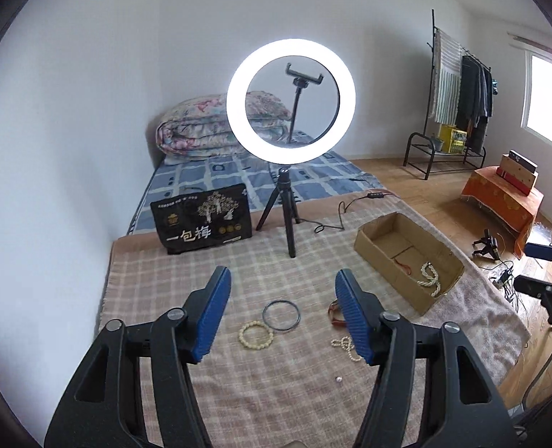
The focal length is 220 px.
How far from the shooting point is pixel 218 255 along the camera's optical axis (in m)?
0.521

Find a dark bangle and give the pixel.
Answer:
(281, 312)

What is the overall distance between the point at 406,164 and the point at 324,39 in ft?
4.613

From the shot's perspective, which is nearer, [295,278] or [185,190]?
[295,278]

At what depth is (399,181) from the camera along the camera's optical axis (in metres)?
1.600

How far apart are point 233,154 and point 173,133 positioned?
0.350 m

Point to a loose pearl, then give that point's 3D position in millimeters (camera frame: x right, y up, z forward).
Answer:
(339, 379), at (100, -251, 280)

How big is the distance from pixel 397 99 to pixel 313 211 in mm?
1871

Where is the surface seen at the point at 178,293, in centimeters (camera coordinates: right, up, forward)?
(-20.5, -14.9, 42.0)

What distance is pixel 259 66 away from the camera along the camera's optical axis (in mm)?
303

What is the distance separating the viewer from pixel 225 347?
334mm

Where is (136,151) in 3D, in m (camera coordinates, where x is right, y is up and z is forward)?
(-0.598, 0.301, 0.769)

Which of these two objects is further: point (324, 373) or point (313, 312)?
point (313, 312)

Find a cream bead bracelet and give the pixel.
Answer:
(255, 334)

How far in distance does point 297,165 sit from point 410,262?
2.295ft

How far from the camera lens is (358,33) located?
1.217m

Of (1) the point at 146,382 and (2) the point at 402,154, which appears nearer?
(1) the point at 146,382

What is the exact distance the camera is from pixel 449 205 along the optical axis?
1.304 meters

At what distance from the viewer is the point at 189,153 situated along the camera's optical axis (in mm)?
1047

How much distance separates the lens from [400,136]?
1927 mm
